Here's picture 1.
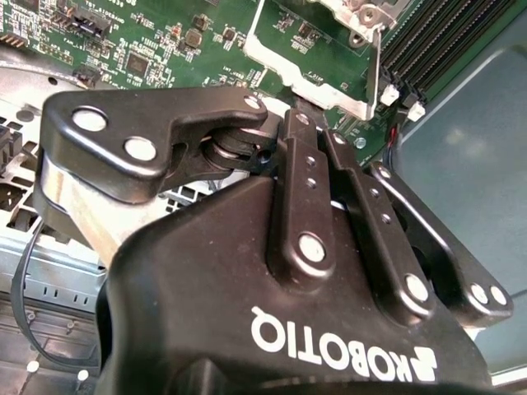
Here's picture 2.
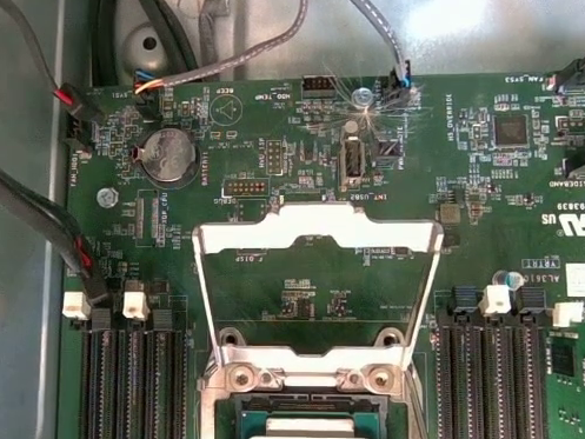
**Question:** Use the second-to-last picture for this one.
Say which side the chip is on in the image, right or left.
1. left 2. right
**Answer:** 1. left

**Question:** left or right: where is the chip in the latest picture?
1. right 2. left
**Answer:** 1. right

